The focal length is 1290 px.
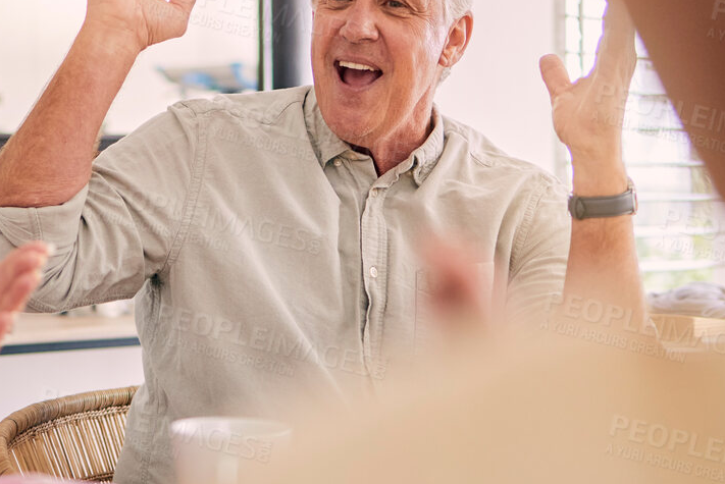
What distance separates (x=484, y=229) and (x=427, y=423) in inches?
53.8

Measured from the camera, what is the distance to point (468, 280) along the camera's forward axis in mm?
788

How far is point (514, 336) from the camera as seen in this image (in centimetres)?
30

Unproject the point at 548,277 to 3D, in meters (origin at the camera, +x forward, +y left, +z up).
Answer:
(1.64, -0.23, -0.04)

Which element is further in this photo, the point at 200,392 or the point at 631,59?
the point at 200,392

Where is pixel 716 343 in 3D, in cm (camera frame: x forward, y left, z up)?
(32, -8, -2)

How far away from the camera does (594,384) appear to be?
29 cm

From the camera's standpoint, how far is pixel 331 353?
154cm

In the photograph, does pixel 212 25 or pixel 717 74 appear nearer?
pixel 717 74

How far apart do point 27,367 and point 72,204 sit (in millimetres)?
772

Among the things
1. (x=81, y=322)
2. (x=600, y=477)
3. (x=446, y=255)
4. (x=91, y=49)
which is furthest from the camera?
(x=81, y=322)

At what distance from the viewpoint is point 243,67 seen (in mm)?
2389

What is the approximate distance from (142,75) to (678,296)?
110cm

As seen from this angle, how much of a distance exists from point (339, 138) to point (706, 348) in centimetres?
136

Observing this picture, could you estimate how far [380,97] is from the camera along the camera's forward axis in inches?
65.2

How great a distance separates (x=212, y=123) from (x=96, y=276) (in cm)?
27

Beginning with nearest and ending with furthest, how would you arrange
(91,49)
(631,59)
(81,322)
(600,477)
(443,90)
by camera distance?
(600,477), (631,59), (91,49), (81,322), (443,90)

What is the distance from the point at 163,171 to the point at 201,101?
145 mm

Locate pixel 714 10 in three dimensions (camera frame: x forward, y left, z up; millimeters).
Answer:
(293, -76, 51)

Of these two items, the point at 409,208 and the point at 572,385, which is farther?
the point at 409,208

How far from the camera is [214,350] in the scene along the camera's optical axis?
1.52 m

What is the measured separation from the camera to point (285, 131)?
5.44ft

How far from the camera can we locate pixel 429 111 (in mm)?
1747
